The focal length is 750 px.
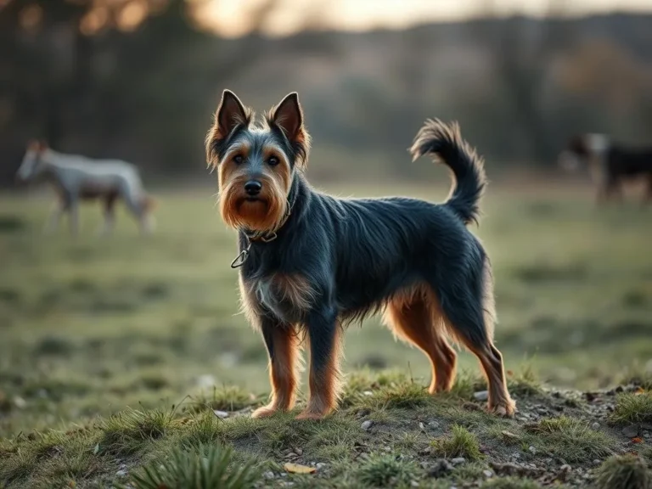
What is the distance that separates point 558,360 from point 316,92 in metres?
39.1

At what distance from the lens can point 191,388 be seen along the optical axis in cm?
1003

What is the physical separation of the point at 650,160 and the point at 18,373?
26269 mm

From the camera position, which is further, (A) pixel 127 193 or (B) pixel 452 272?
(A) pixel 127 193

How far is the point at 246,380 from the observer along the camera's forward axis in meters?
10.6

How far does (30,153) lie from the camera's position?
2419 centimetres

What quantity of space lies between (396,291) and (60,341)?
767 centimetres

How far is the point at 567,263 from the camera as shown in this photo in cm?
1859

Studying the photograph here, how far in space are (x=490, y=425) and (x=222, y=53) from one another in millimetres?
40176

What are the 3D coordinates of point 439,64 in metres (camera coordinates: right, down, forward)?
(7.24, -11.48, 48.16)

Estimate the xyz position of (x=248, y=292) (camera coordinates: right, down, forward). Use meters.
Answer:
(-0.64, 0.39, 6.19)

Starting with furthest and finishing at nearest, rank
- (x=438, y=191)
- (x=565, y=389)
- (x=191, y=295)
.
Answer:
(x=438, y=191)
(x=191, y=295)
(x=565, y=389)

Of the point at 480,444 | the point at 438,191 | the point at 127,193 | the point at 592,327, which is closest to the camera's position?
the point at 480,444

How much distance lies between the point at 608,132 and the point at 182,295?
33037 millimetres

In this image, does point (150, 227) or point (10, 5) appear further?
point (10, 5)

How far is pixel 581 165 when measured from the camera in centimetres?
3197

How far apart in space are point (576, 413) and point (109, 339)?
28.1 feet

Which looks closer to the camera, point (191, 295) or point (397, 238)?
point (397, 238)

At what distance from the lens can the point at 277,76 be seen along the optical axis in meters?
44.9

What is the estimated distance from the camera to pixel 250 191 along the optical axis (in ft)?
19.0

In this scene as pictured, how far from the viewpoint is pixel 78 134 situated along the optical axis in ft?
134

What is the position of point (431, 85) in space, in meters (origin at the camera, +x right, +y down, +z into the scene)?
(6.62, -9.98, 47.22)

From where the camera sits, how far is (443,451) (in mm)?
5527
